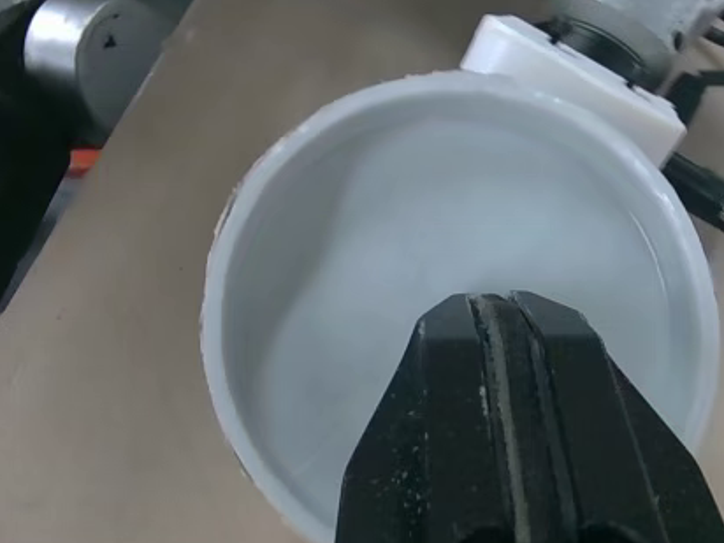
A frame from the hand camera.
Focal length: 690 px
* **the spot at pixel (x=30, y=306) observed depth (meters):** 0.233
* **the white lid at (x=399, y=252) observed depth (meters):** 0.104
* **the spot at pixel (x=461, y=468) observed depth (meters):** 0.060
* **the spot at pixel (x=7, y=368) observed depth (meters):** 0.228
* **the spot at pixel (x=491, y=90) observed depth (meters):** 0.089
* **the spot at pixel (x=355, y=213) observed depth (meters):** 0.101
